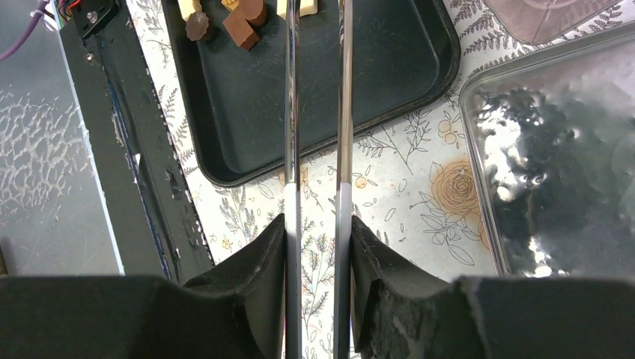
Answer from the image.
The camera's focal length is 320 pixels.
### Is pixel (367,85) further back in the scene than pixel (296,225)? (Y/N)
Y

### How far does pixel (122,232) lie from the point of view of this shot?
That's 0.370 m.

### Could you figure out which of pixel (327,137) and pixel (467,203) is farther away?
Pixel (327,137) is the farther one.

### Out of pixel (490,16) and pixel (607,185), which one is the farther away?
Pixel (490,16) is the farther one.

### I'm wondering how far pixel (122,232) is from pixel (490,16).
Approximately 0.419 m.

### What's the 3D distance pixel (296,225) to pixel (607,185)?
Approximately 0.207 m.

